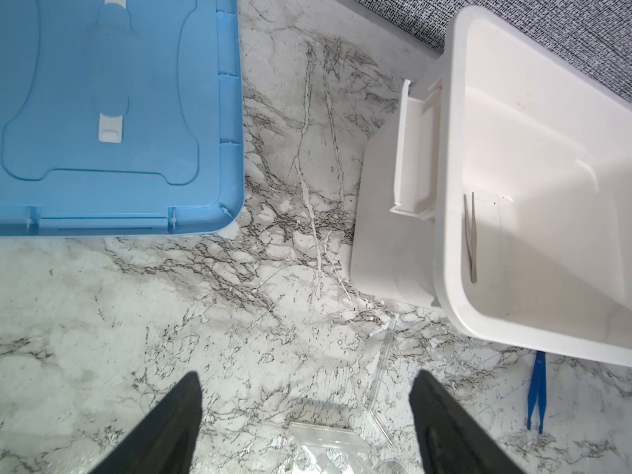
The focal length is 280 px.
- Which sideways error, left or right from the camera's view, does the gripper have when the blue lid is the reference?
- right
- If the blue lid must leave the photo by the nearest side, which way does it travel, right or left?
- left
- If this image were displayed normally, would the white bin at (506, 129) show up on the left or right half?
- right
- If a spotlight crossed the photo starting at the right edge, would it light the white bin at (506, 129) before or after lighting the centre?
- before
